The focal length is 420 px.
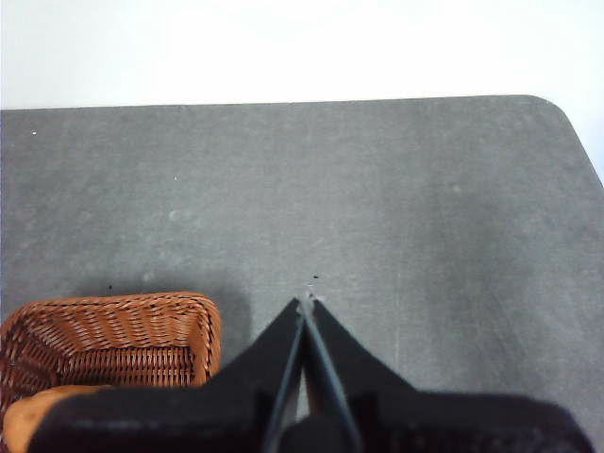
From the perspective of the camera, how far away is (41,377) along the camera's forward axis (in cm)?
38.5

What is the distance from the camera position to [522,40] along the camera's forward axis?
0.56m

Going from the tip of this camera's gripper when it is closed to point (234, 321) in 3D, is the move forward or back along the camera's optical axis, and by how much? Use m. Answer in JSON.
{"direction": "forward", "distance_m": 0.320}

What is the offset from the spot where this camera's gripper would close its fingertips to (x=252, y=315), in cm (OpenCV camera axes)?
(-6.1, 7.2, 32.4)

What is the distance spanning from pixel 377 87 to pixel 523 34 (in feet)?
0.64

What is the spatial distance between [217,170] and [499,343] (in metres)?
0.39

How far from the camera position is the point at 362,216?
20.75 inches

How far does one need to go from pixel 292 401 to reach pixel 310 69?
541 millimetres

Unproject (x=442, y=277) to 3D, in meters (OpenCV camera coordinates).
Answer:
(0.150, 0.060, 0.483)

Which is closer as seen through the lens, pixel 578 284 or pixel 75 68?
pixel 578 284

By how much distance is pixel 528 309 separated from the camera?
46.3 centimetres

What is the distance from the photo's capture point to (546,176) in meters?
0.57

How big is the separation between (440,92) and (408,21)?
0.14m

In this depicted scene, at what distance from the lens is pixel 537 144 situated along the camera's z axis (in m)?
0.60

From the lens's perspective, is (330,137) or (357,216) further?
(330,137)

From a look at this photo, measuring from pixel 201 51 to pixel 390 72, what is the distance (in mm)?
255

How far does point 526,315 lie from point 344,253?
205 mm

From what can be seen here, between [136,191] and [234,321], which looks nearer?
[234,321]

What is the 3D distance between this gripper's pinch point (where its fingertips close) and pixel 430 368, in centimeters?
34.0

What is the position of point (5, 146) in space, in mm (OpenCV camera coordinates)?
(-415, -107, 582)

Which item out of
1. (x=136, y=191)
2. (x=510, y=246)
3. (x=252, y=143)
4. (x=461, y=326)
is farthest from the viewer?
(x=252, y=143)

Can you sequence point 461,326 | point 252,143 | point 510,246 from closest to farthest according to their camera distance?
1. point 461,326
2. point 510,246
3. point 252,143

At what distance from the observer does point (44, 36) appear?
1.707 feet

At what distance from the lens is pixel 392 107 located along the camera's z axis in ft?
2.08

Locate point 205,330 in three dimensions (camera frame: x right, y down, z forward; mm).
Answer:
(-96, 97, 391)

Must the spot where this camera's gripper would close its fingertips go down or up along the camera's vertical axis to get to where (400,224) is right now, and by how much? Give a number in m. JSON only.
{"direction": "up", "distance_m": 0.027}

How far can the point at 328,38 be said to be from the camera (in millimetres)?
542
